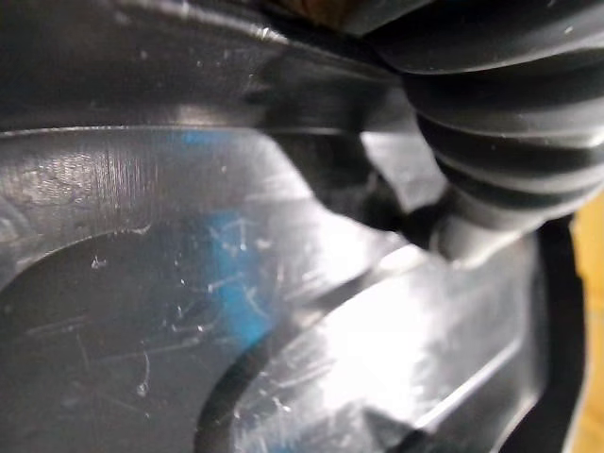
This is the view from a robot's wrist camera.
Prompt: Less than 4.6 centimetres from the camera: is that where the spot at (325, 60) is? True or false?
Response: False

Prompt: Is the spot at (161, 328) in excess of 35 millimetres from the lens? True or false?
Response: True

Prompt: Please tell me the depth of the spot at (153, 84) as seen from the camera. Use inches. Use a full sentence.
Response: Relative to the camera, the spot at (153, 84) sits at a depth of 2.5 inches.

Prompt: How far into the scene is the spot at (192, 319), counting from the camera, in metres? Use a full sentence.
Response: The distance from the camera to the spot at (192, 319) is 0.083 metres.

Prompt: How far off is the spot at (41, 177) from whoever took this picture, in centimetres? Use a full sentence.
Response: The spot at (41, 177) appears at a camera distance of 6.5 centimetres.

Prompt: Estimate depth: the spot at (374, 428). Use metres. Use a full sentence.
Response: The camera sees the spot at (374, 428) at a depth of 0.120 metres.

